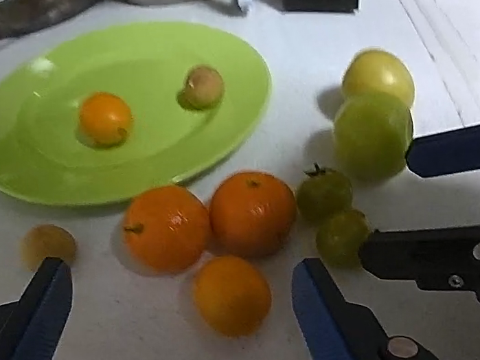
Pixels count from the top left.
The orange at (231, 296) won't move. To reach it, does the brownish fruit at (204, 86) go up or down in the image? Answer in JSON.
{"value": "down"}
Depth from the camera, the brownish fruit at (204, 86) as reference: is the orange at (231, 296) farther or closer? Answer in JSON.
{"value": "closer"}
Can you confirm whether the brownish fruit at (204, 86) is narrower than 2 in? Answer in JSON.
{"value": true}
